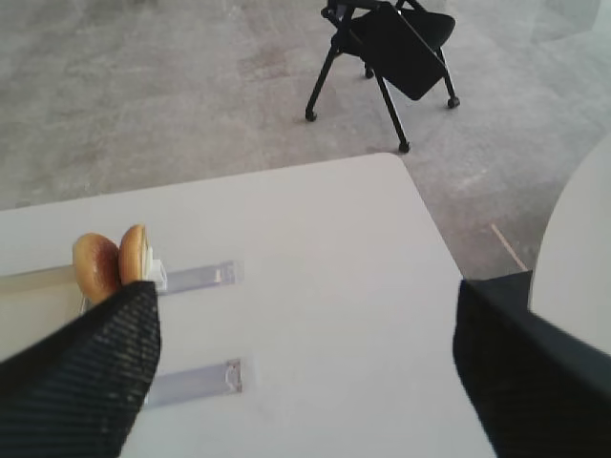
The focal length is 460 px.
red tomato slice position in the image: Red tomato slice not visible
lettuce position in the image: Lettuce not found
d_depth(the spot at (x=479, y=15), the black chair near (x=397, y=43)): 140 cm
